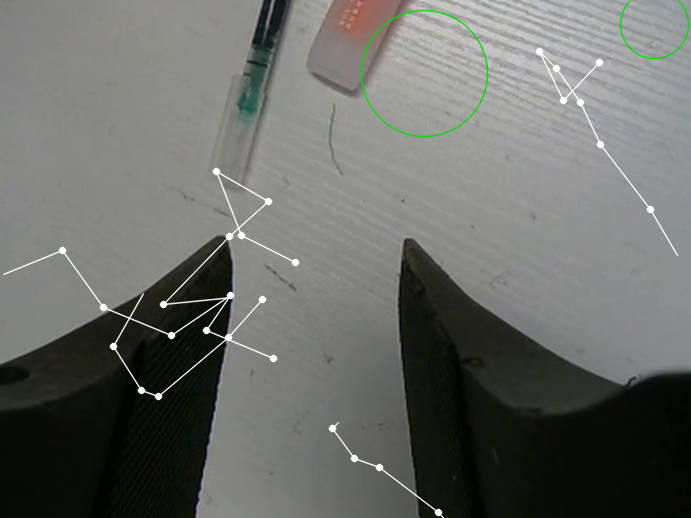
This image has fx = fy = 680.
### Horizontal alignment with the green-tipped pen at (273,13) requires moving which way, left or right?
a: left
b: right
a

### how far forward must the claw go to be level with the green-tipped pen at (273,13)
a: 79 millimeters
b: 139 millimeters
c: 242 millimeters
b

